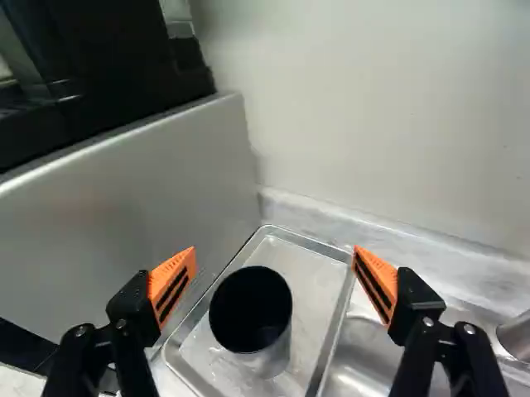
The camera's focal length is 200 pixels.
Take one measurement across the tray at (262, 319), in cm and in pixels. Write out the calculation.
Actual size ≈ 23.9 cm
Endpoints: (201, 298), (334, 345)
Apparent size = √((334 − 201)² + (345 − 298)²) = 141 px
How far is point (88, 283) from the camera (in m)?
0.192
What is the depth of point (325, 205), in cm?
43.7
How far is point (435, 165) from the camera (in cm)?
30.0
